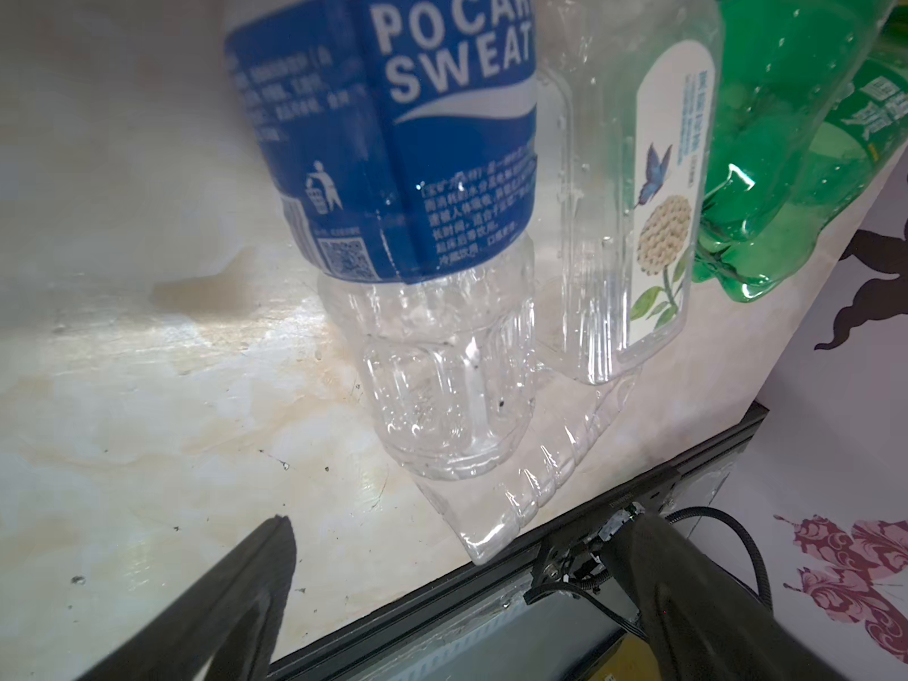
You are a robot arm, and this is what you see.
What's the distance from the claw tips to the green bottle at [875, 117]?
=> approximately 24.1 centimeters
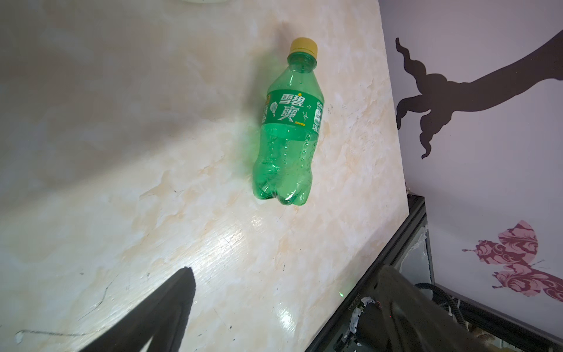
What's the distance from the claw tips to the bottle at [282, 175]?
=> approximately 9.8 centimeters
